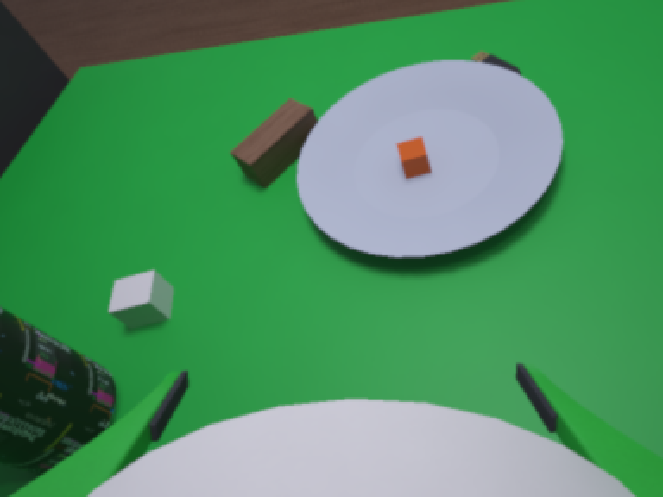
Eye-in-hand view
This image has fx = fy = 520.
Q: depth from camera for the can at (0, 387)
A: Approx. 27.9 cm
Q: How far into the scene is the plate at (467, 144), counting from the camera?
A: Approx. 38.7 cm
Q: So how far away from us is the block at (413, 157) in this picture?
A: Approx. 36.9 cm
Q: Which is closer: the plug at (494, 61), point (132, 47)?
A: The plug at (494, 61)
Q: At what distance from the camera does point (126, 154) appear?
A: Approx. 52.4 cm
